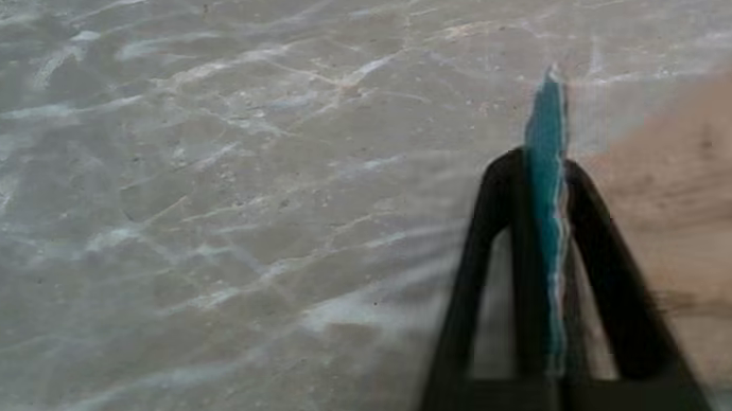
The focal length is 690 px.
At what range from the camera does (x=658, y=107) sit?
15.9 cm

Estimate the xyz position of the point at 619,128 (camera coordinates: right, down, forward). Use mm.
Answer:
(60, -18, 157)

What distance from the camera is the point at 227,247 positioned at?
0.511 ft

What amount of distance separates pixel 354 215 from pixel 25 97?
0.095m

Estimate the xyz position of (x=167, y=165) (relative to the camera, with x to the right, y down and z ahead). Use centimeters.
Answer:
(-4.5, -0.9, 17.1)

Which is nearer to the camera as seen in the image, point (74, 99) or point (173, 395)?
point (173, 395)

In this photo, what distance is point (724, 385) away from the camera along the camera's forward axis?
0.399ft

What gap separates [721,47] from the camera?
166 millimetres

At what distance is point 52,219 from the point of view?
167mm

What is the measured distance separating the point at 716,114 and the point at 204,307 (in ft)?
0.406

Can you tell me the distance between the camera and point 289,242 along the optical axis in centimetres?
15.4

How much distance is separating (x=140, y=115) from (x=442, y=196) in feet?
0.260

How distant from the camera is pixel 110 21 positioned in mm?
203

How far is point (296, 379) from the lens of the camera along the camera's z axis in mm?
137

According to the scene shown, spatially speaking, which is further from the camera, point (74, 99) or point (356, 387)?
point (74, 99)

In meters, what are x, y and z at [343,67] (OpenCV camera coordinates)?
(-0.005, -0.036, 0.181)

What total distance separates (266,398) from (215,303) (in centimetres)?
2.4

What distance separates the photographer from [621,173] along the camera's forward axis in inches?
5.92

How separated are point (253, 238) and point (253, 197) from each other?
0.011 metres
